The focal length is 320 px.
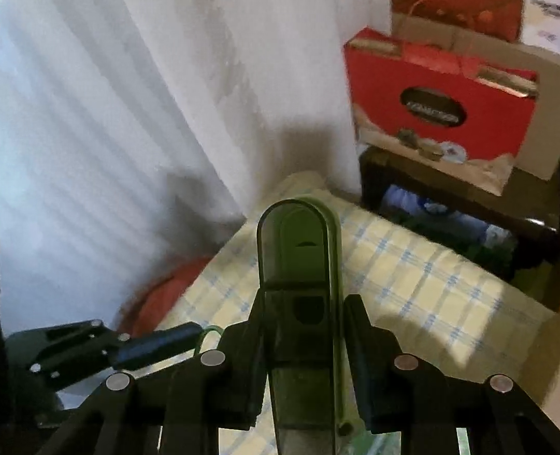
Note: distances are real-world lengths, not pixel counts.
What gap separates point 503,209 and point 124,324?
2.471 feet

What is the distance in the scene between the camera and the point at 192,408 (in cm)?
6.2

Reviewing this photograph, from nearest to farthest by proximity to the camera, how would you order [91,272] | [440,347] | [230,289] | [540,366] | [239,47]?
[540,366]
[440,347]
[239,47]
[230,289]
[91,272]

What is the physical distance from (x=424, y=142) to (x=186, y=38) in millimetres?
456

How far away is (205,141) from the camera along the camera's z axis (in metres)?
0.323

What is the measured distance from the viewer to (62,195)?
0.374 m

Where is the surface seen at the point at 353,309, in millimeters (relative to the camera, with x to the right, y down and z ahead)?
(24, 27, 102)

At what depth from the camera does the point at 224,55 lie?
28.5cm

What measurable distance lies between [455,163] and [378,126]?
16.4 cm

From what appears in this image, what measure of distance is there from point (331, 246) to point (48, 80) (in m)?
0.360

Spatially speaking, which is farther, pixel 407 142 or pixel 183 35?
pixel 407 142

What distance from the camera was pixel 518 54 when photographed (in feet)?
1.100

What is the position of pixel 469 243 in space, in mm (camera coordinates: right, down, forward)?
(420, 38, 620)

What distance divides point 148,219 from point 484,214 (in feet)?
1.988

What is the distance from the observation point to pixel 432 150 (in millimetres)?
533

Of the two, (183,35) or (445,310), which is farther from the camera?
(445,310)

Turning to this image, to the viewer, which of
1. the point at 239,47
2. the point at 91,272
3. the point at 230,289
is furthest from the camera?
the point at 91,272

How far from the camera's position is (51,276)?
1.400 feet

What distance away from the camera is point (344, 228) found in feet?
1.186

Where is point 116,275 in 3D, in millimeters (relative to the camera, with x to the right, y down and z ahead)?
(-298, 88, 524)

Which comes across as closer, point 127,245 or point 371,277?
point 371,277

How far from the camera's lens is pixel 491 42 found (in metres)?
0.358

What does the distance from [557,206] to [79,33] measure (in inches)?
31.21
